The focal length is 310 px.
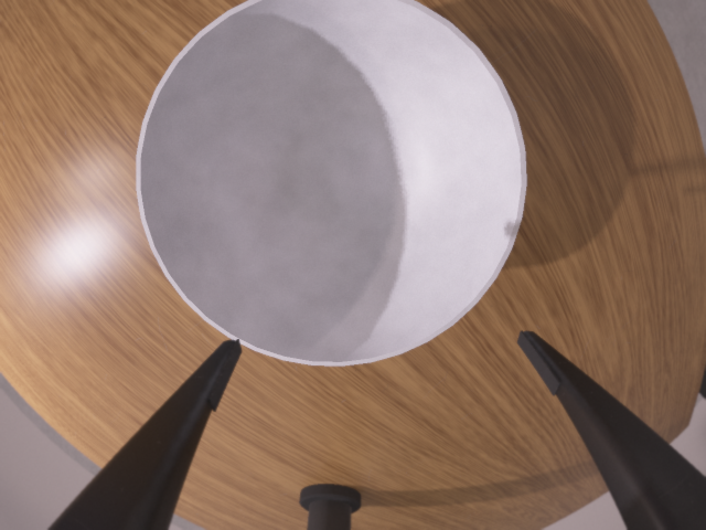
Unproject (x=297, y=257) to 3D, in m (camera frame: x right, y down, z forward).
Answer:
(-0.037, -0.005, 0.204)

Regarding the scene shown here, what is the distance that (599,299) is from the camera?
23.6 centimetres

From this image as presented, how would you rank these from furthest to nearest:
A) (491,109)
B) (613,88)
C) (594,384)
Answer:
(613,88) → (491,109) → (594,384)

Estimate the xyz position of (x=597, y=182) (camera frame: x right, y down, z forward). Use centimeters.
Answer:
(19.8, -6.7, 19.2)

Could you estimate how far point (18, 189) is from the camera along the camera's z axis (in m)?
0.19

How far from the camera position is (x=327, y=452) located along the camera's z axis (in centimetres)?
31.8

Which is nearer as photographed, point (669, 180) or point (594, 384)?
point (594, 384)

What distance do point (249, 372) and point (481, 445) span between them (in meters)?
0.29

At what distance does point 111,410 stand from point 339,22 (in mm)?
505

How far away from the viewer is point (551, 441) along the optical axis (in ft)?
1.08

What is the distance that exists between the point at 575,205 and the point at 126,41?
0.38m

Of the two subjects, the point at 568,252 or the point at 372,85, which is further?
the point at 568,252

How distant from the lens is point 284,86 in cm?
15.9

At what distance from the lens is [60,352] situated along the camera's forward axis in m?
0.28

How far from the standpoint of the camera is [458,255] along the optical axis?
0.17m

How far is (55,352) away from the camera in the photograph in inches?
10.94

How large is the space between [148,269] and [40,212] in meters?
0.16

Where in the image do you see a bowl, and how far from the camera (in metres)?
(331, 177), 0.194 metres
